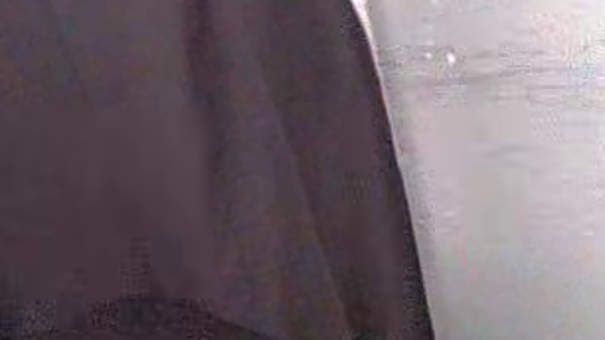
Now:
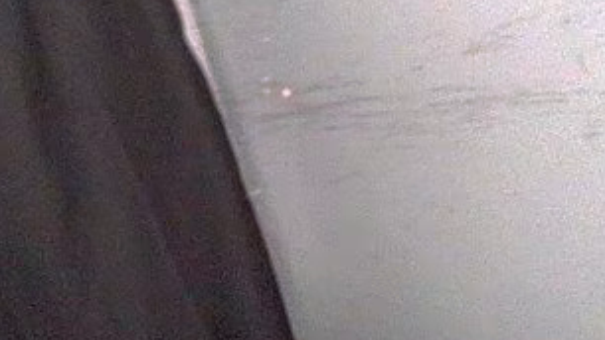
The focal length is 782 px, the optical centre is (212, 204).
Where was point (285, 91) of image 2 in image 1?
[450, 57]
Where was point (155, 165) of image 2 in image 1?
[305, 124]
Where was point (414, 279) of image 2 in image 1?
[570, 263]
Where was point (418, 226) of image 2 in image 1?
[582, 208]
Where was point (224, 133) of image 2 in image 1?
[379, 97]
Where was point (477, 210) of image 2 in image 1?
out of view
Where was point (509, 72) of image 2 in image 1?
out of view
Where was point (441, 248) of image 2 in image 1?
out of view
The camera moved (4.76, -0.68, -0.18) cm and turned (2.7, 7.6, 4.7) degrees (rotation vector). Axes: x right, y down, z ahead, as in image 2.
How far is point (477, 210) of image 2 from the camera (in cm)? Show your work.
Match in image 1: out of view, so can't triangulate
Depth by eye ≈ 73.3 cm
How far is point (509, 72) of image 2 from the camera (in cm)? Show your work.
Match in image 1: out of view, so can't triangulate
Depth by eye ≈ 65.7 cm
